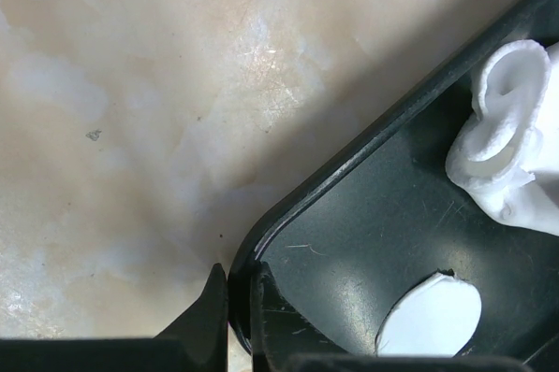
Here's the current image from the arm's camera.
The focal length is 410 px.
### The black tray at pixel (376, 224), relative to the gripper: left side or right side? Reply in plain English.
Right, as far as I can tell.

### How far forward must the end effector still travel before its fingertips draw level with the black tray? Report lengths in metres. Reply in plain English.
0.025m in the pointing direction.

